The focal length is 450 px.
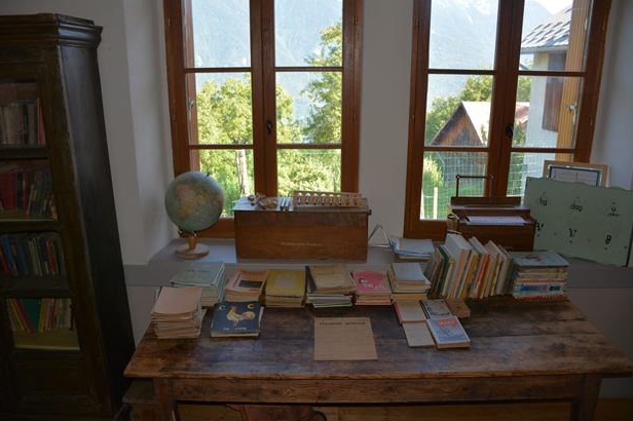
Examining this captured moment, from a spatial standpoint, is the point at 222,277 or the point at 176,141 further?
the point at 176,141

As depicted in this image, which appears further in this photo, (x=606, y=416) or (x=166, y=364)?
(x=606, y=416)

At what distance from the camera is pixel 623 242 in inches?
90.7

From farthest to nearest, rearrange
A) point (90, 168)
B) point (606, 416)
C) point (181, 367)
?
point (606, 416) → point (90, 168) → point (181, 367)

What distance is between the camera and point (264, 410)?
209cm

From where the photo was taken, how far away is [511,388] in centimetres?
173

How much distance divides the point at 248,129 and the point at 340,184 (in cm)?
62

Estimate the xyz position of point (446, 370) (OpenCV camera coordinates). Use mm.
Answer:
(473, 582, 1654)

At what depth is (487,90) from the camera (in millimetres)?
2566

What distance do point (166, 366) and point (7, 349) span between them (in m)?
1.05

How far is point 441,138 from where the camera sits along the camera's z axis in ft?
8.58

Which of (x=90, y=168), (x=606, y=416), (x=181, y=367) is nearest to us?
(x=181, y=367)

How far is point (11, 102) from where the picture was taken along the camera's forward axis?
1965 mm

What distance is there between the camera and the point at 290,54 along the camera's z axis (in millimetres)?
2514

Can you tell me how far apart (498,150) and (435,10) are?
86cm

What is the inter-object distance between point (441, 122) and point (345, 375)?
5.19ft

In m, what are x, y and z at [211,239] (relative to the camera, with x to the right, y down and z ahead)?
(-0.64, 0.18, 2.73)

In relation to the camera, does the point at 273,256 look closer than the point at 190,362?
No

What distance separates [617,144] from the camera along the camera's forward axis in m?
2.48

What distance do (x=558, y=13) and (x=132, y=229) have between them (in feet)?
8.44

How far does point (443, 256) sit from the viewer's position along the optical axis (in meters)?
2.14

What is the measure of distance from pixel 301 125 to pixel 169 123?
0.76 meters

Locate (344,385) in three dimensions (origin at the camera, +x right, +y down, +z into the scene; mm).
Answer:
(106, 661, 1712)
